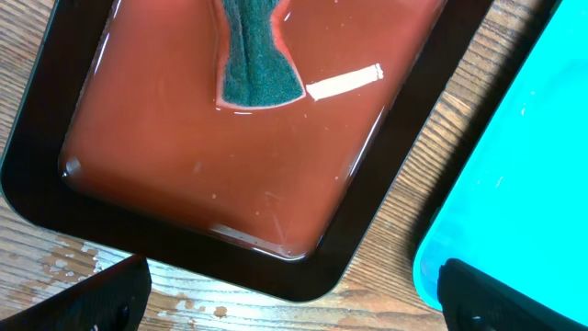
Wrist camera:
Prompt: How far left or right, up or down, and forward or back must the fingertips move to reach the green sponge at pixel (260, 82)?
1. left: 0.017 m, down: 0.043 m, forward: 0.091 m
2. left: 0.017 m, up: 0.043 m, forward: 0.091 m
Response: 2. left: 0.017 m, up: 0.043 m, forward: 0.091 m

